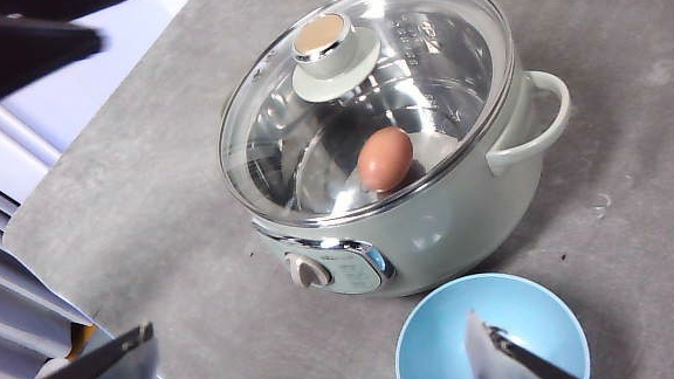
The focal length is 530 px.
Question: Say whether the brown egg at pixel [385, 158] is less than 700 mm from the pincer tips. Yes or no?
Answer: Yes

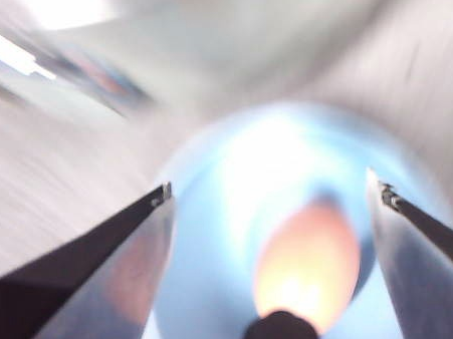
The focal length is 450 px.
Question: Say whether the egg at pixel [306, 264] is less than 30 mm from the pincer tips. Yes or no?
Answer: No

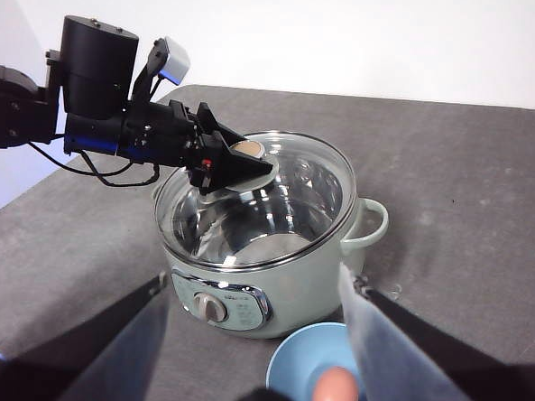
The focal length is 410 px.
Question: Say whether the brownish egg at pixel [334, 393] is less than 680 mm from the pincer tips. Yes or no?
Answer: Yes

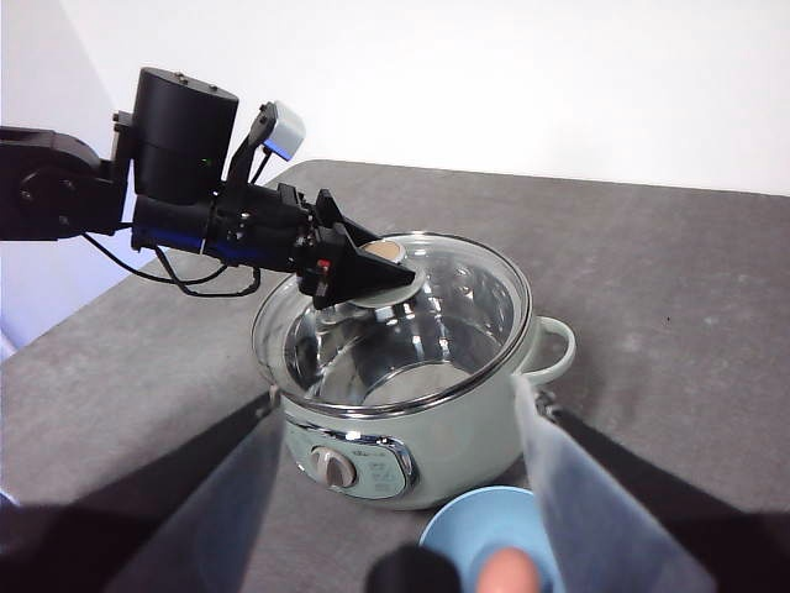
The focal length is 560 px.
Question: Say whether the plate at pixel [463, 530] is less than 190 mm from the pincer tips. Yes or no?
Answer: No

